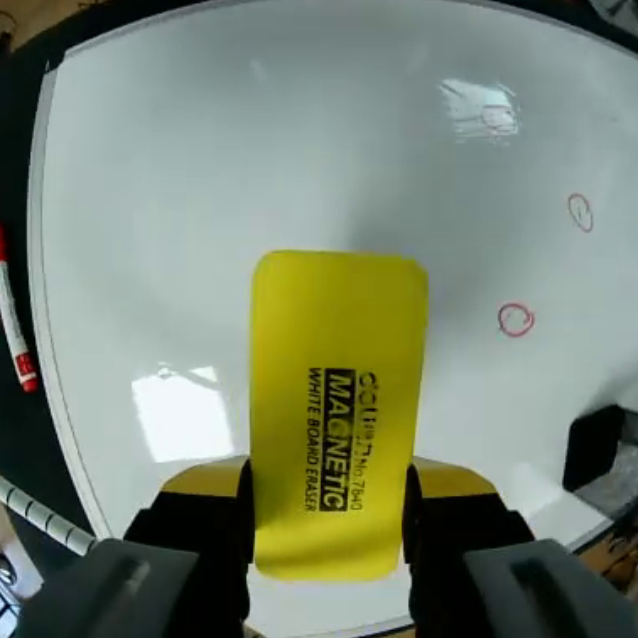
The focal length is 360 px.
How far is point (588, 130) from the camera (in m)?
0.249
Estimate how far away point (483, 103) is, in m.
0.237
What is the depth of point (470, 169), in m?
0.235
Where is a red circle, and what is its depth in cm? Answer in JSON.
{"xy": [578, 200], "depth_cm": 24.6}
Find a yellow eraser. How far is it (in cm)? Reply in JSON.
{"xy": [338, 335], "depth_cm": 9.4}
